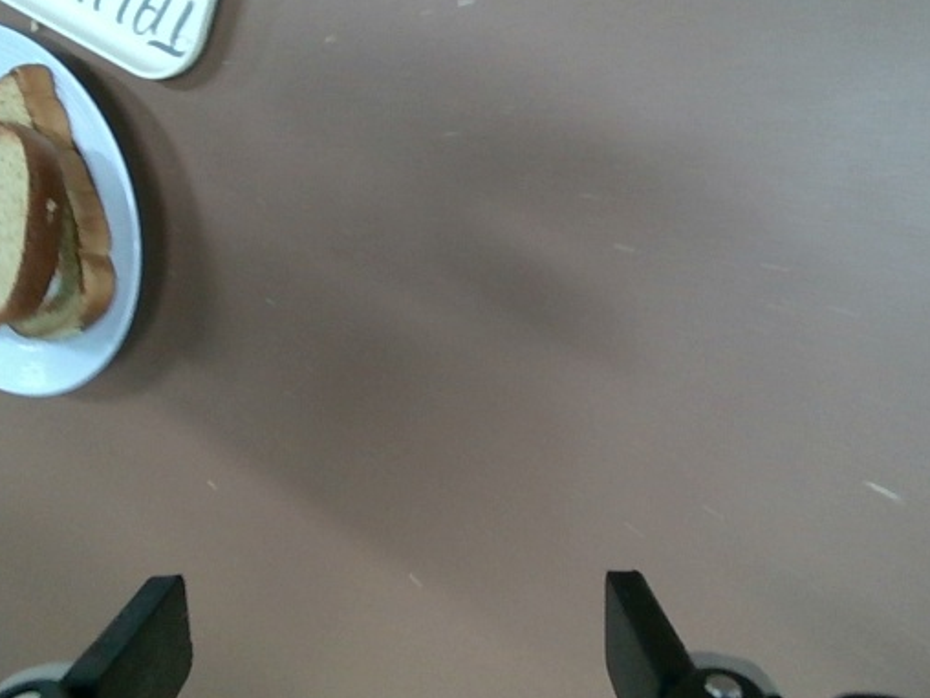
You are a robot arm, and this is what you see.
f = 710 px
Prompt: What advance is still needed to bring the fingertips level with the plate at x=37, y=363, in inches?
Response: 10.8 in

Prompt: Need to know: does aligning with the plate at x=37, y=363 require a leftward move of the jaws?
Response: Yes

